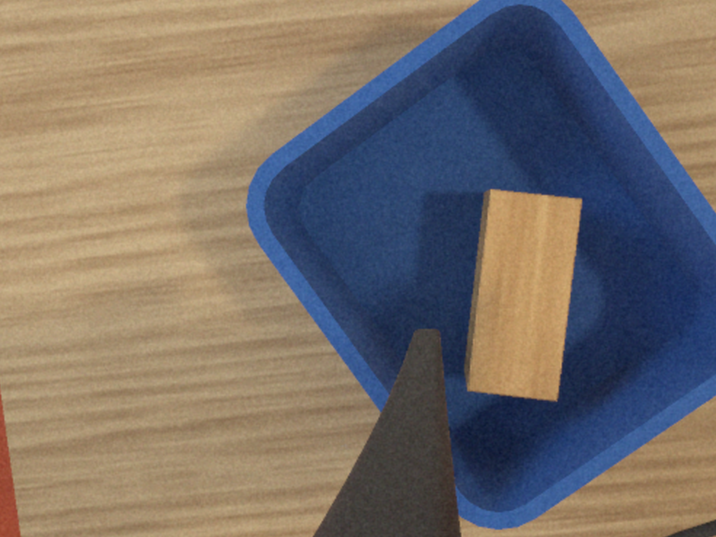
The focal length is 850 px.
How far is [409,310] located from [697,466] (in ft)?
0.392

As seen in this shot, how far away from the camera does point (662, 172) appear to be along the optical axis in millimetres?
237

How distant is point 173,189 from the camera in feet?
1.037

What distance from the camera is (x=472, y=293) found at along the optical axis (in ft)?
1.001

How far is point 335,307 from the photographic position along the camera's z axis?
0.260 metres

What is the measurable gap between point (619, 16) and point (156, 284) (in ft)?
0.635

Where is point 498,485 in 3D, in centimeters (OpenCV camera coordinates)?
(4.5, 6.9, 27.0)

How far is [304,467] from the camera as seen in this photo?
1.044 feet

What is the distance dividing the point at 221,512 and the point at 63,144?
149 mm

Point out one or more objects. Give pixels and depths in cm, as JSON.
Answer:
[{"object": "block", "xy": [521, 294], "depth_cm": 26.4}, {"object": "bin", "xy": [414, 233], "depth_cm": 30.6}]

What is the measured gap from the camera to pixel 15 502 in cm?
33.2

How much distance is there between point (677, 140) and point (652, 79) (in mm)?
23

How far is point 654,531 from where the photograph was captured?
12.09 inches

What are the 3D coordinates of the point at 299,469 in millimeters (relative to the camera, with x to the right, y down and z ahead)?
(-22, 75, 318)

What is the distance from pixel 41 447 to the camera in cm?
32.7
